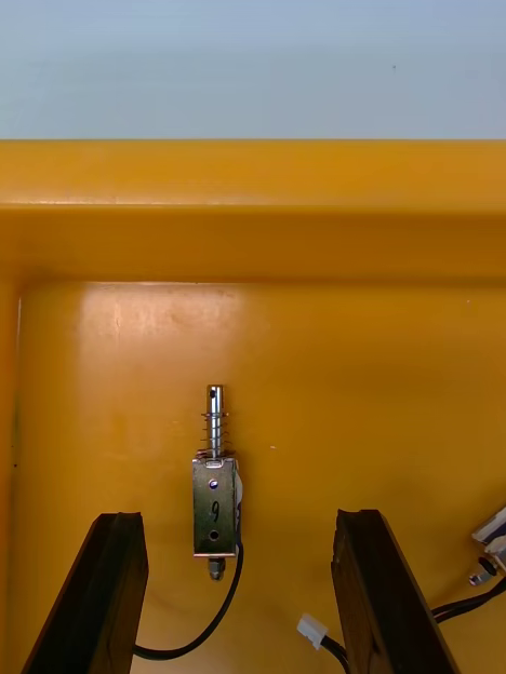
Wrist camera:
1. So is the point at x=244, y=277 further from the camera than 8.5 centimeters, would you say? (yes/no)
yes
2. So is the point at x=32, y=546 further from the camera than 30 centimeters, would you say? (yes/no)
no
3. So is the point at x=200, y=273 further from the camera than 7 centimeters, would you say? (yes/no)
yes
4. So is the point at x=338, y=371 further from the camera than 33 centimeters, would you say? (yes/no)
no
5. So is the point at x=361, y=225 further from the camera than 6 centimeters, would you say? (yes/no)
yes
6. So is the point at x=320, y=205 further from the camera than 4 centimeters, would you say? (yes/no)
yes
